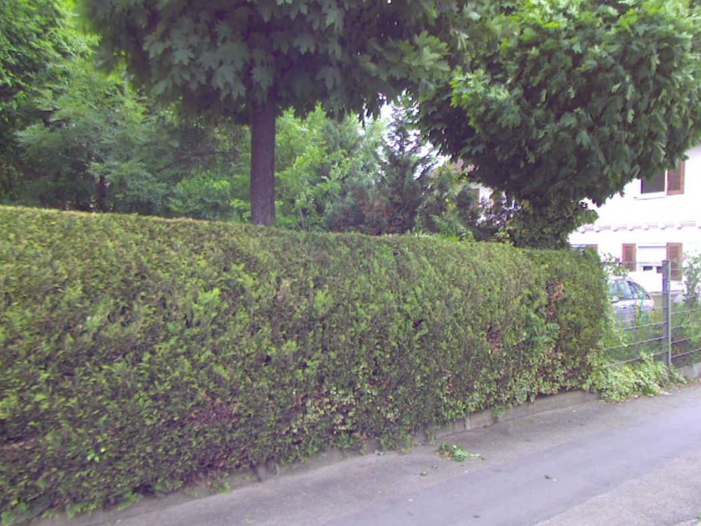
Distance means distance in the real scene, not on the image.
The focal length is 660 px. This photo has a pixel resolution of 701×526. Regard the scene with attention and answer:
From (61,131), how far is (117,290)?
20.0 feet

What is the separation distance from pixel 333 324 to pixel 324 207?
21.2ft

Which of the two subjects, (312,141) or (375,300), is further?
(312,141)

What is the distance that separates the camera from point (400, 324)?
4934 mm

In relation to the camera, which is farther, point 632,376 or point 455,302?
point 632,376

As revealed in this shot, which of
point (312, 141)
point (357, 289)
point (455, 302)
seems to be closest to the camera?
point (357, 289)

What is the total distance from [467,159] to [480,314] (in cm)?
228

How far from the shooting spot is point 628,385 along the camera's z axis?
820 cm

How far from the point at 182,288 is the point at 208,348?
381mm

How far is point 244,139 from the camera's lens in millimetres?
9758

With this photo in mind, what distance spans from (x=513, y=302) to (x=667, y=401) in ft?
10.0

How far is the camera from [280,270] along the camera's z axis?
413cm

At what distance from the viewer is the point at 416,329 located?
16.6 ft

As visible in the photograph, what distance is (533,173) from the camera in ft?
23.8

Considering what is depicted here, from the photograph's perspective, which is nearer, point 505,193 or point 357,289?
point 357,289

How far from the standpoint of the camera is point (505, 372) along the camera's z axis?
623 cm

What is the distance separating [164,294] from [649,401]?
640 centimetres

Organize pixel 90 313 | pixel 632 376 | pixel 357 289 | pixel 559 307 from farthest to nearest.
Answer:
pixel 632 376
pixel 559 307
pixel 357 289
pixel 90 313

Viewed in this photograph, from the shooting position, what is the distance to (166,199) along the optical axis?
8.50m

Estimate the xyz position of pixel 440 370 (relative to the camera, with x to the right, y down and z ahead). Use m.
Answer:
(0.71, 0.83, 5.38)

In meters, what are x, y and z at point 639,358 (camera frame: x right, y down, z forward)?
(3.70, 1.19, 8.94)

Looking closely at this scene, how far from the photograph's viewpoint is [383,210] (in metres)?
9.87

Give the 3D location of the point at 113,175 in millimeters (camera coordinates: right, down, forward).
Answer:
(-3001, -1070, 8148)
